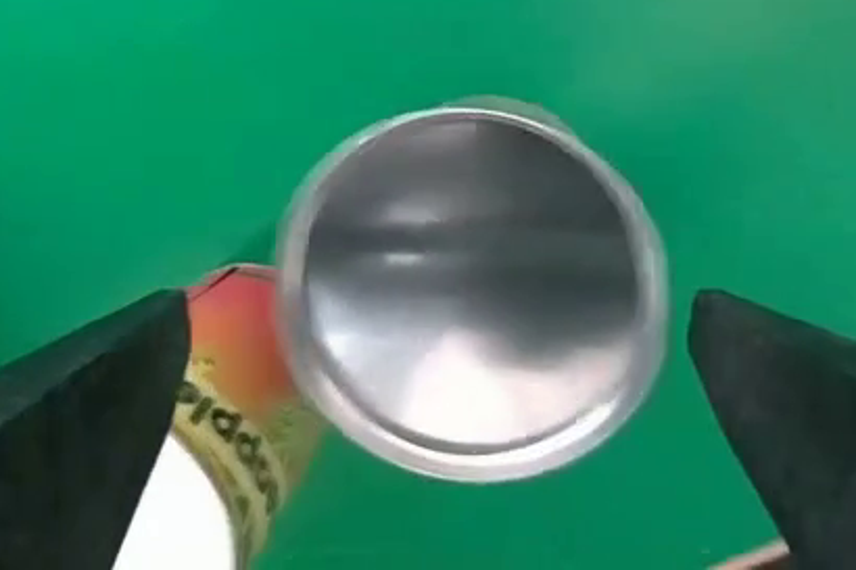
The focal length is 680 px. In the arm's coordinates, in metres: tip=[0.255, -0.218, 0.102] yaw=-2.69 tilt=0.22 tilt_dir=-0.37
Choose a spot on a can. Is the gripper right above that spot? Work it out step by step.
Can: pixel (239, 447)
Spot straight below the gripper: (466, 200)
Gap right in the picture ≈ -0.045 m
Gap up in the picture ≈ -0.039 m
Picture right, in the arm's axes = (cos(yaw), sin(yaw)) = (cos(-2.69), sin(-2.69)) = (-0.900, -0.436)
Picture up, in the arm's axes = (-sin(yaw), cos(yaw)) = (0.436, -0.900)
Move = gap right × picture right + gap up × picture up = -0.045 × (-0.900, -0.436) + (-0.039) × (0.436, -0.900) = (0.023, 0.055) m
Goal = tip + move = (0.255, -0.218) + (0.023, 0.055) = (0.278, -0.163) m
Length of the move = √(0.023² + 0.055²) = 0.060 m
Lined up (within 0.02 m)? 0.060 ≥ 0.02, so no
